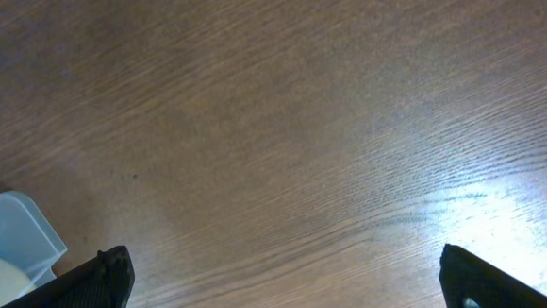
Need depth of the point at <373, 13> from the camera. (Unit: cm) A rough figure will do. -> 21 cm
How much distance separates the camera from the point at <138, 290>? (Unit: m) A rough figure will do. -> 0.28 m
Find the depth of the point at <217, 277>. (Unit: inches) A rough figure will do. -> 11 in
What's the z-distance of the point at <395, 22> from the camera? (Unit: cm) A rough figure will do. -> 21 cm
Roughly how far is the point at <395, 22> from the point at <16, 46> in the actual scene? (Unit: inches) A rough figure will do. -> 11 in
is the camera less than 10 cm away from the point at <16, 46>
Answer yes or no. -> No
